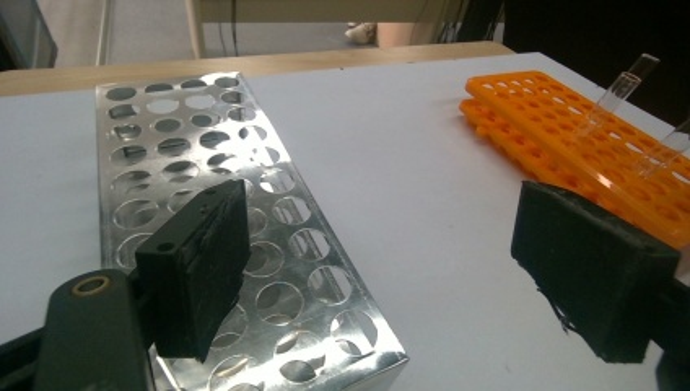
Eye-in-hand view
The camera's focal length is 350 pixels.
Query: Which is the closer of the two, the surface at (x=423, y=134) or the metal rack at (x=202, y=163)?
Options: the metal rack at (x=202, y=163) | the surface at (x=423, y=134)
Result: the metal rack at (x=202, y=163)
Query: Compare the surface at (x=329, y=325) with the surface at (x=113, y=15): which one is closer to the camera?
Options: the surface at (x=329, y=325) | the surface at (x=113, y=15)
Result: the surface at (x=329, y=325)
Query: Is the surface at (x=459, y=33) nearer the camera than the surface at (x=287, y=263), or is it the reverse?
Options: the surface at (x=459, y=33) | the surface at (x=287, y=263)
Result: the surface at (x=287, y=263)
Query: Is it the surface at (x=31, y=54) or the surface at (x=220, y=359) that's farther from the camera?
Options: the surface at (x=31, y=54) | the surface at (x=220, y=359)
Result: the surface at (x=31, y=54)
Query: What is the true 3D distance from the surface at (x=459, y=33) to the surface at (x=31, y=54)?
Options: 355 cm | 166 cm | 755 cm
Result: 166 cm
